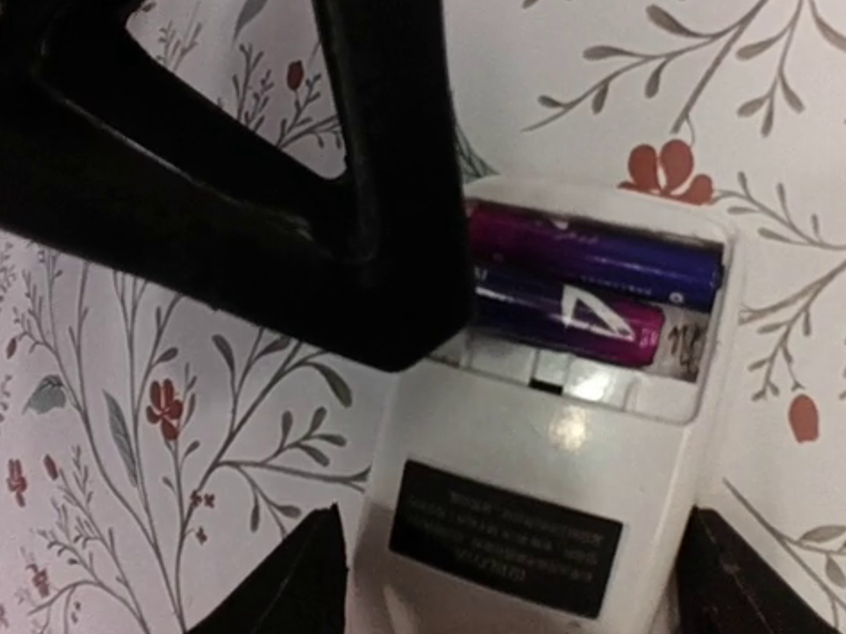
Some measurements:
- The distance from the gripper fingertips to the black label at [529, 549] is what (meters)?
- 0.009 m
